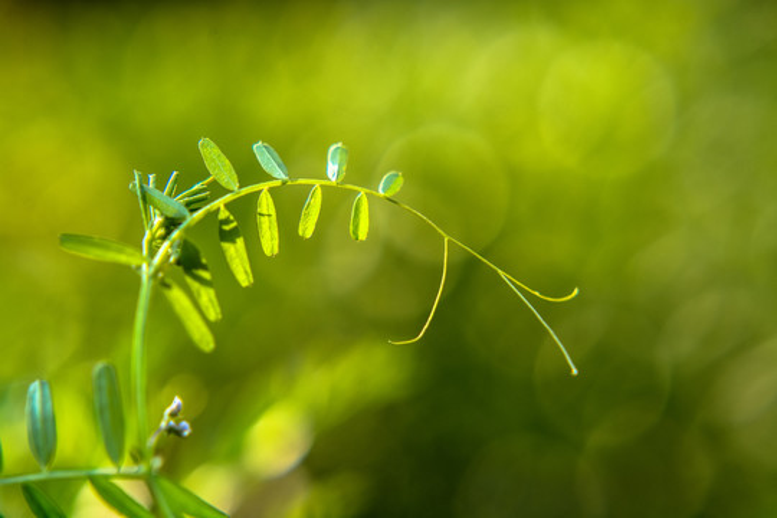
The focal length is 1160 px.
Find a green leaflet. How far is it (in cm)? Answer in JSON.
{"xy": [110, 410], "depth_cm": 17.5}
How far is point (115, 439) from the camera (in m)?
0.174
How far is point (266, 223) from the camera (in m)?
0.195
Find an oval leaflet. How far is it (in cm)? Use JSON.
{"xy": [41, 423], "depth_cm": 17.5}
